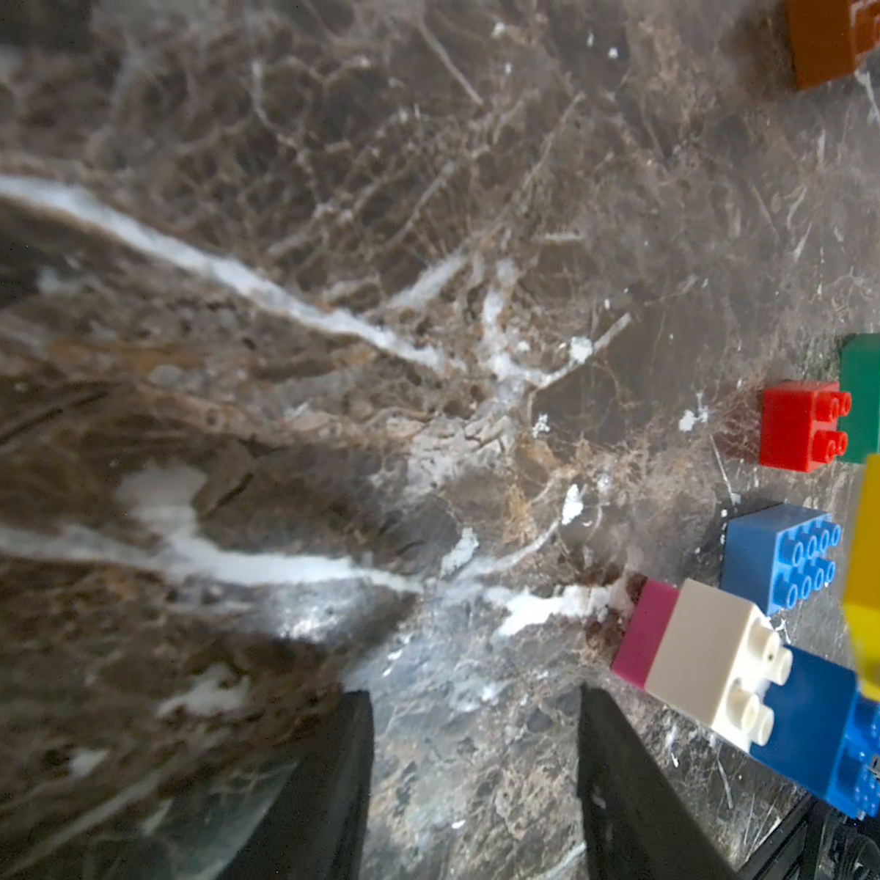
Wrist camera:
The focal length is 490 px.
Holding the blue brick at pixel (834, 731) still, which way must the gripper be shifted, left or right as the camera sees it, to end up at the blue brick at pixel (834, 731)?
right
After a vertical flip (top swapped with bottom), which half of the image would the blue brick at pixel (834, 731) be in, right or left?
right
